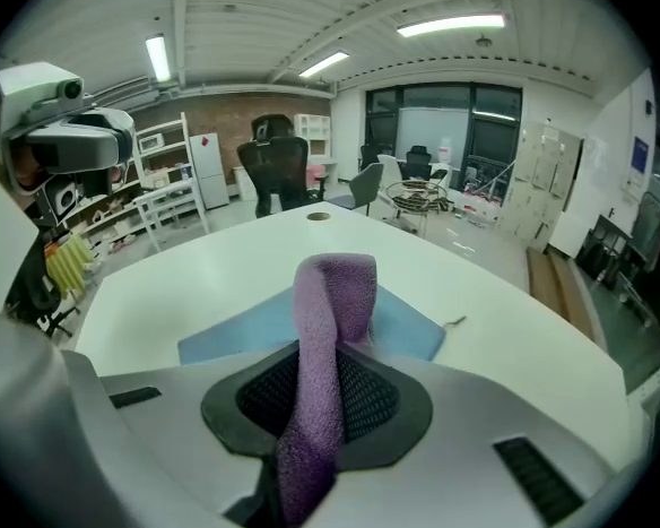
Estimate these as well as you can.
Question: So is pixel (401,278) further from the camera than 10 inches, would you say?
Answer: Nope.

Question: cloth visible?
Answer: Yep.

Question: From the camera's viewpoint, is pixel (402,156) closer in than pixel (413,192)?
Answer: Nope.

